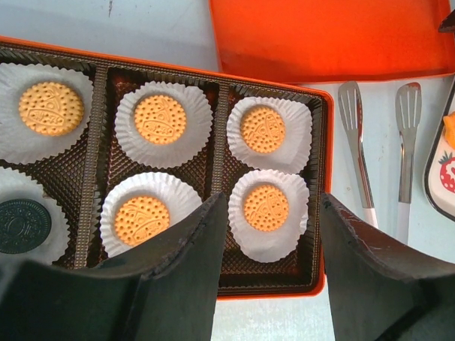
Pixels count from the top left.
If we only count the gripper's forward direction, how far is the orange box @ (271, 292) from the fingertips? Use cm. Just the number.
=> 1.7
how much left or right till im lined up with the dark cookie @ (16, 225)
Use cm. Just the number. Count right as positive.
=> -21.1
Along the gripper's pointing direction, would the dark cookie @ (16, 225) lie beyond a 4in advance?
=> no
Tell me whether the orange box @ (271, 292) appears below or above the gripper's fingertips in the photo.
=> below
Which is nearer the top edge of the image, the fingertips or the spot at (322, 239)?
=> the fingertips
